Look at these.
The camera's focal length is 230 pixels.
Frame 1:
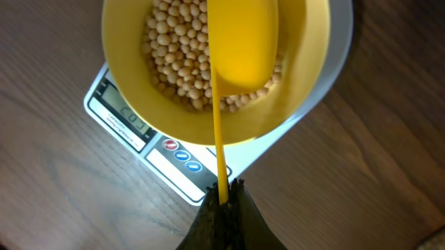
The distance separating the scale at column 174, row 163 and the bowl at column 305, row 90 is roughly 13.6 cm.
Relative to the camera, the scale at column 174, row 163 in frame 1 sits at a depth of 21.0 cm.
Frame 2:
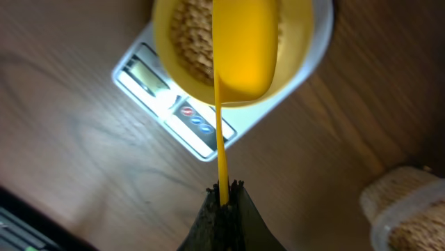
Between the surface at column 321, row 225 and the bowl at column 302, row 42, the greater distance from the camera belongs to the surface at column 321, row 225.
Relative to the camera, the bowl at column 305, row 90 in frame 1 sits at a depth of 12.5 cm.
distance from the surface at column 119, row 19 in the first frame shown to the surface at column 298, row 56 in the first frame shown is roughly 11.0 cm
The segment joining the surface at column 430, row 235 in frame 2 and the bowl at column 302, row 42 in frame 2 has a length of 28.2 cm.
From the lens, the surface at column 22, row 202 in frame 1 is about 27.1 cm away.
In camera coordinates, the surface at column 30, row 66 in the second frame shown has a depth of 26.6 cm.
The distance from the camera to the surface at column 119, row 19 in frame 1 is 13.1 cm.
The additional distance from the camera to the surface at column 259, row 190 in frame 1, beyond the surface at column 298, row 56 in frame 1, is 8.1 cm.
